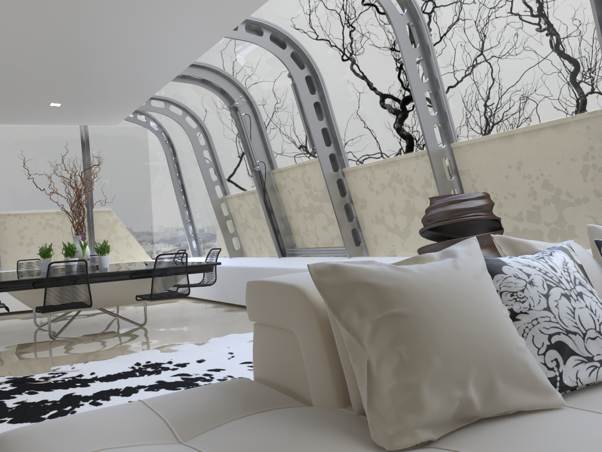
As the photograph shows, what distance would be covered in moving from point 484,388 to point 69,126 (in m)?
8.89

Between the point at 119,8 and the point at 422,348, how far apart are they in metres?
3.89

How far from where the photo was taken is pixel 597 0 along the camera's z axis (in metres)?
3.15

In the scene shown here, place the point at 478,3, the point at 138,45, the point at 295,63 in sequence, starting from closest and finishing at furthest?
1. the point at 478,3
2. the point at 138,45
3. the point at 295,63

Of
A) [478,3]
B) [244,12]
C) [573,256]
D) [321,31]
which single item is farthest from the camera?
[321,31]

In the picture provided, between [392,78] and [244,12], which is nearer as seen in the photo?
[244,12]

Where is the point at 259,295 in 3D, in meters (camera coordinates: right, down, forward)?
(-0.16, 0.26, 1.97)

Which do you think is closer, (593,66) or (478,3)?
(593,66)

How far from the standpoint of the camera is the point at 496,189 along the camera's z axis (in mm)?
4380

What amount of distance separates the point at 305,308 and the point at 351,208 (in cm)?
432

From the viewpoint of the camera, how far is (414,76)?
175 inches

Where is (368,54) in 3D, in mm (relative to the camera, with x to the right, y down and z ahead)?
(658, -1676, 5097)

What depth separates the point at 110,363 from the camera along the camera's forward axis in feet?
14.8

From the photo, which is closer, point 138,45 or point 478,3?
point 478,3

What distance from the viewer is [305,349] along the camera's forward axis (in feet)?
5.63

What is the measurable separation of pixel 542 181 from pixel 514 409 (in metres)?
3.07

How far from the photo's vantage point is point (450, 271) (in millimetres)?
1514

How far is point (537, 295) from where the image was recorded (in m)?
1.64

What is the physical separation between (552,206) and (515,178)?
0.36 meters

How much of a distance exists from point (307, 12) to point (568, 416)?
4.59 metres

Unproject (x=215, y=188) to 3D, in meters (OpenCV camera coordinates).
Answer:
(-1.44, -0.63, 8.79)

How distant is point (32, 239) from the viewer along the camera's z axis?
9.14 metres

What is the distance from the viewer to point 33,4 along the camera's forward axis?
3.99 metres
